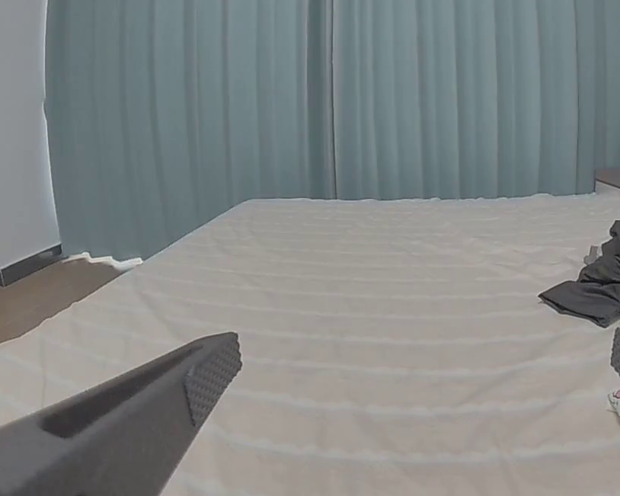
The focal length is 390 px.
A string stretched from the surface at (299, 228) to the surface at (458, 257) would measure 0.5 m.
The estimated distance from the surface at (164, 148) to the surface at (388, 467) is 1.9 m.
The surface at (465, 68) appears at a camera distance of 1.5 m.
Of the surface at (388, 467) and the surface at (254, 246), the one in front from the camera's view is the surface at (388, 467).
Of the surface at (164, 148) and the surface at (299, 228), the one sitting further away is the surface at (164, 148).
The depth of the surface at (333, 33) is 1.6 m.
The distance between the lens and the surface at (458, 257) is 0.9 m.
Straight-line distance, the surface at (333, 33) to the surface at (254, 246): 1.1 m.
